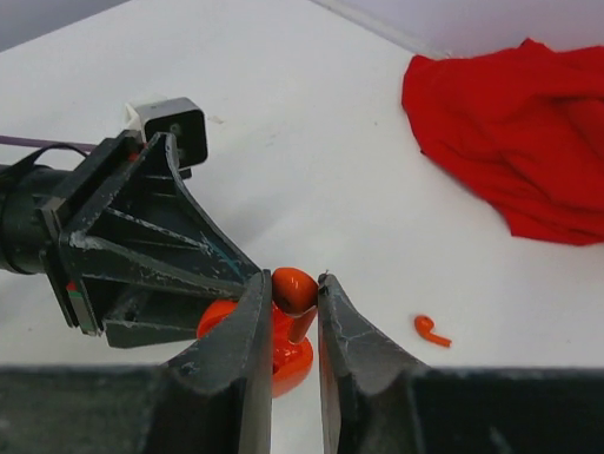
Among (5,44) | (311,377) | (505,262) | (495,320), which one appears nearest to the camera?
(311,377)

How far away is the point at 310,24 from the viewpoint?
24.17 inches

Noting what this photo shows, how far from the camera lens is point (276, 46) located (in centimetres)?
57.8

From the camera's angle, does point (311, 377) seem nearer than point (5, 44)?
Yes

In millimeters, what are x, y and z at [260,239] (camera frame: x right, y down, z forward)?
(-36, 11, 398)

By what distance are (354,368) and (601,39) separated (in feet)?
1.630

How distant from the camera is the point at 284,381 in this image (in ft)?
0.639

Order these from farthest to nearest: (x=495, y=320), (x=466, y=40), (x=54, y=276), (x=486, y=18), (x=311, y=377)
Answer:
(x=466, y=40) → (x=486, y=18) → (x=495, y=320) → (x=311, y=377) → (x=54, y=276)

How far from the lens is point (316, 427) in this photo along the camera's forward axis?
0.309 meters

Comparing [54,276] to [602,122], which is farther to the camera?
[602,122]

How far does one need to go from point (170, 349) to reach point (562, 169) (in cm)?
35.8

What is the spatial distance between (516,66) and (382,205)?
18.1 cm

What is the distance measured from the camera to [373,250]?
1.312ft

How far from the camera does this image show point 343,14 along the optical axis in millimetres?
626

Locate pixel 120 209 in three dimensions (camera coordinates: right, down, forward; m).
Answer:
(-0.083, -0.008, 0.210)

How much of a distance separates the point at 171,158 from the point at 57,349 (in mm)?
188

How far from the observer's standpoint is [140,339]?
0.215 metres

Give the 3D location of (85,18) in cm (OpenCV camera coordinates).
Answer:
(-30.0, -28.9, 63.5)

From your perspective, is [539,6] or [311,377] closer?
[311,377]

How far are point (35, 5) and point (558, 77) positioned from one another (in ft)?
2.005

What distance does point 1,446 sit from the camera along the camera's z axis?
0.031 meters

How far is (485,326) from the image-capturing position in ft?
1.189

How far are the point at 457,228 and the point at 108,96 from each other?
0.390m
